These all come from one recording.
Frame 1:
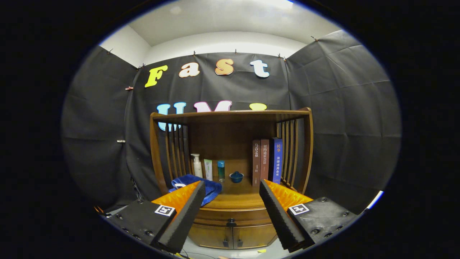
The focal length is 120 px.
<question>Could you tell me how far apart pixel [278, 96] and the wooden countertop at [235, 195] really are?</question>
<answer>113.8 cm</answer>
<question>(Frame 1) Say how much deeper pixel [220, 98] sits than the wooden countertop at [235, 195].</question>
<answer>64.1 cm</answer>
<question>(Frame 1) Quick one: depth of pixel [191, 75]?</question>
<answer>107.5 cm</answer>
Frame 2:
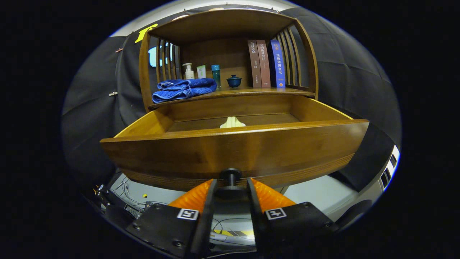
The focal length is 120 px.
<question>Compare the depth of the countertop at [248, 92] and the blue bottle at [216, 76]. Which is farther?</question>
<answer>the blue bottle</answer>
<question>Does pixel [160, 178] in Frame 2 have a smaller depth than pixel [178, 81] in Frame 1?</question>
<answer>yes</answer>
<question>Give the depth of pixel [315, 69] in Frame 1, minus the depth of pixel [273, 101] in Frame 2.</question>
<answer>35.4 cm</answer>
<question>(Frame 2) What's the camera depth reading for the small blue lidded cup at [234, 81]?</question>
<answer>46.4 cm</answer>
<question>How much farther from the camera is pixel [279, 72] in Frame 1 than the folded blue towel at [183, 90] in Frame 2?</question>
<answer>87.1 cm</answer>
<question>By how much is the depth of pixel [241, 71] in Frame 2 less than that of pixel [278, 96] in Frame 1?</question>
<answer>59.6 cm</answer>
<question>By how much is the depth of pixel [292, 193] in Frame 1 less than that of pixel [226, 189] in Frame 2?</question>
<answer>2.0 cm</answer>
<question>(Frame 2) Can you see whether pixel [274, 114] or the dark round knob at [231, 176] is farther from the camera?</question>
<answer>pixel [274, 114]</answer>
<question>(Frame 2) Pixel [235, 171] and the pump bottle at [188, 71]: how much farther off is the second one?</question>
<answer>32.0 cm</answer>
